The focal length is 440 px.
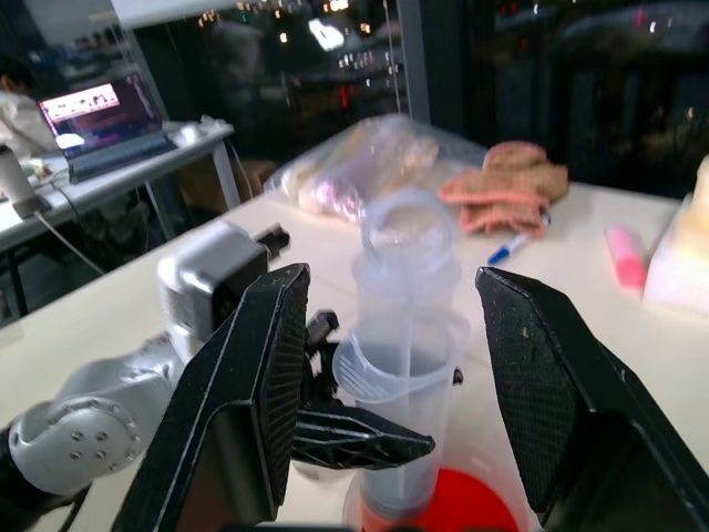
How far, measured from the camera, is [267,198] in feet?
2.748

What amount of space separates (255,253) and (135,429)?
13.0 cm

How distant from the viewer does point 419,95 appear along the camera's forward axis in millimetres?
1153

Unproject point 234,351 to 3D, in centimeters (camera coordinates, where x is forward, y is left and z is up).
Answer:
(6.7, 1.8, -1.3)

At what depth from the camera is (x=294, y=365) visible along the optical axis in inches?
3.05

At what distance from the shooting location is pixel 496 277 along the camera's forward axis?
0.298 feet

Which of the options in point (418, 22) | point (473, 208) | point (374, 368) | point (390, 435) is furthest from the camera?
point (418, 22)

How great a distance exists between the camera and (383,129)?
847mm

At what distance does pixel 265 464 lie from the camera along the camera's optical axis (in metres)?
0.065

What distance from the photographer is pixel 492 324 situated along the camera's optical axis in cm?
9.4

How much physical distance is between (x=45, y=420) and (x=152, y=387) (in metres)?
0.059

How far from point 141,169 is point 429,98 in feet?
3.013

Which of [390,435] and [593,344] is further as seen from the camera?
[390,435]

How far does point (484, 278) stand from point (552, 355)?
0.112 feet

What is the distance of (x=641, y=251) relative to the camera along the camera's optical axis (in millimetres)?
504

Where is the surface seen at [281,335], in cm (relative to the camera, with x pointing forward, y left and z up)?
(7.2, 1.1, -1.2)

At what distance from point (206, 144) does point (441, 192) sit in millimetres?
1154

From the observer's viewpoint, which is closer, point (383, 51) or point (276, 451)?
point (276, 451)

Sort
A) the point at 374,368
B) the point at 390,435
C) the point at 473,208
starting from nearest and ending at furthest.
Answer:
the point at 390,435 → the point at 374,368 → the point at 473,208

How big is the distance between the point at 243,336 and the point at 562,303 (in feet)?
0.176

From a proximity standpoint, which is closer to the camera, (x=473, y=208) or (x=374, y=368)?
(x=374, y=368)

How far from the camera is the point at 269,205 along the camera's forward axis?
31.93 inches

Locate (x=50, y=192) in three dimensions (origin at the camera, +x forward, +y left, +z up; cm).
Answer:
(133.6, 92.8, 22.3)
